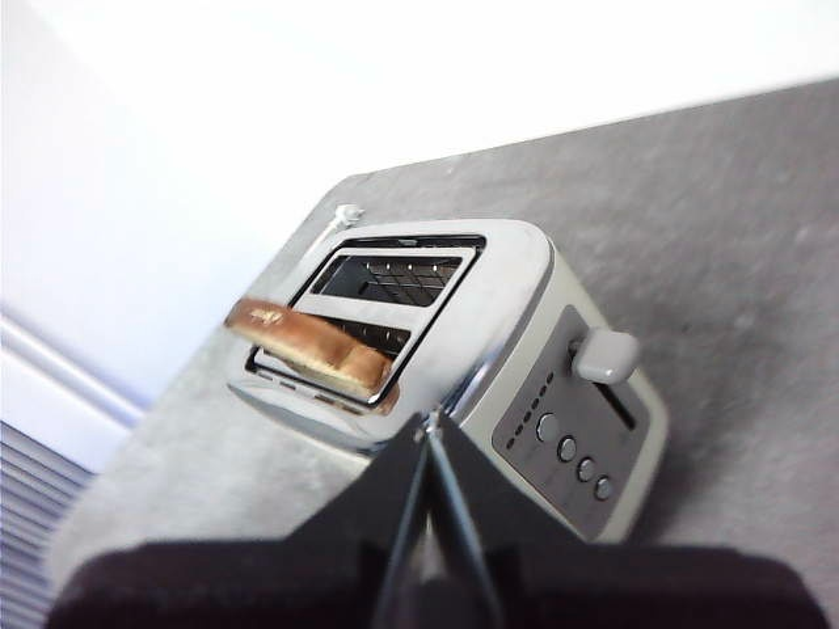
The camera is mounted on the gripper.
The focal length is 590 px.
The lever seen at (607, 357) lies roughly 177 mm from the fingertips.
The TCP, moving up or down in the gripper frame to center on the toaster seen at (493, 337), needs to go 36 mm down.
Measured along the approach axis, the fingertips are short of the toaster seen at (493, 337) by 142 mm.
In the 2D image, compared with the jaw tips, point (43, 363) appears higher.
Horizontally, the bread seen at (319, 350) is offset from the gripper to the left.
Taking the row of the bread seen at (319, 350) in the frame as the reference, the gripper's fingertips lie below it.
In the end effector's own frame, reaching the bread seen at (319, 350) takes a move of 55 mm left, 51 mm down and 161 mm forward.
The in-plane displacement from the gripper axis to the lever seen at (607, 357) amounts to 83 mm right and 49 mm down.
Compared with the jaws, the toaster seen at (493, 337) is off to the right.
